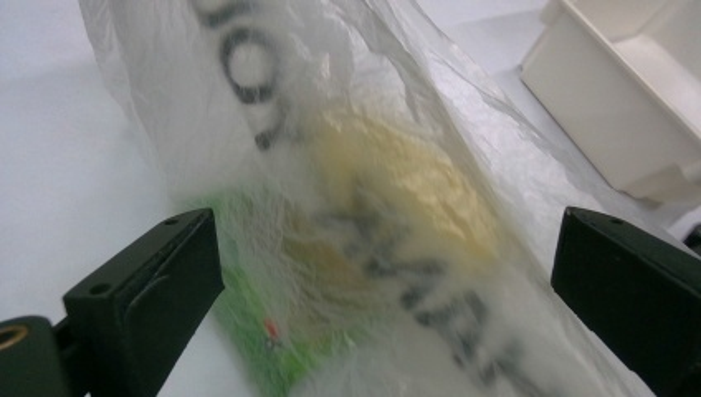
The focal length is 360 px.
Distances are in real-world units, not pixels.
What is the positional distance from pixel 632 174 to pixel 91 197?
402 millimetres

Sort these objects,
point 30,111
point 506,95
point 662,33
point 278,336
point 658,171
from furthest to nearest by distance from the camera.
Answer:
point 662,33 → point 506,95 → point 658,171 → point 30,111 → point 278,336

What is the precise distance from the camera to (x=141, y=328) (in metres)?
0.062

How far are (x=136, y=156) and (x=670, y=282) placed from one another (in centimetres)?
25.0

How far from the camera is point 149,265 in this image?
0.065 metres

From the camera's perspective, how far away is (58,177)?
8.01 inches

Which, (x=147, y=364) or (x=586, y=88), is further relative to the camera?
(x=586, y=88)

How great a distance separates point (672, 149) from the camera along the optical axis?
0.272 metres

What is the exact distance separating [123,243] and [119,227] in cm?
1.0

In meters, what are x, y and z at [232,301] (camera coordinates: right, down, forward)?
(-0.062, 0.054, 0.188)

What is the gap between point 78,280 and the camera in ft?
0.603

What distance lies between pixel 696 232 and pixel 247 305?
1.308 feet

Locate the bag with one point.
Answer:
[248, 106]

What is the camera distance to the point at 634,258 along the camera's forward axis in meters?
0.068

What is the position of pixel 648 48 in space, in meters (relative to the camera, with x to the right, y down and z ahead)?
(0.385, -0.194, 0.461)

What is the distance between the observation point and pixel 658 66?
17.53 inches

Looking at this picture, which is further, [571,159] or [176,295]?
[571,159]

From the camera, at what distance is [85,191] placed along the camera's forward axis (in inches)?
8.05
